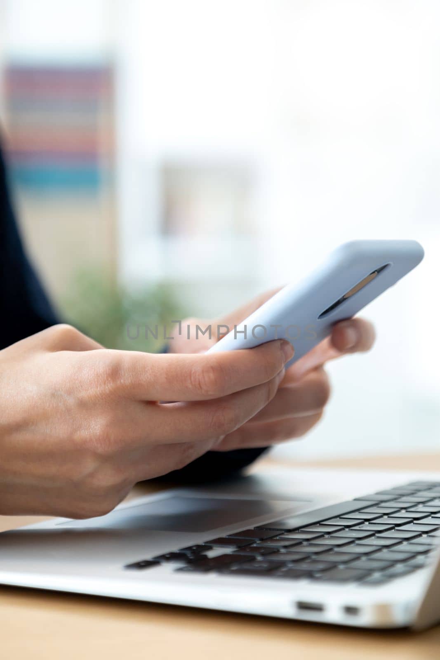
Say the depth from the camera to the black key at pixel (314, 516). 622 mm.
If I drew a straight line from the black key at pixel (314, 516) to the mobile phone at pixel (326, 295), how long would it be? 114 mm.
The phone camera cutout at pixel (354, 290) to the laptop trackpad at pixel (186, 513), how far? 155 mm.
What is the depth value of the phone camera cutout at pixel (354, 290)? 645 mm.
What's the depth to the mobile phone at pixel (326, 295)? 602 mm.
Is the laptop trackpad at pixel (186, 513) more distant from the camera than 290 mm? Yes.
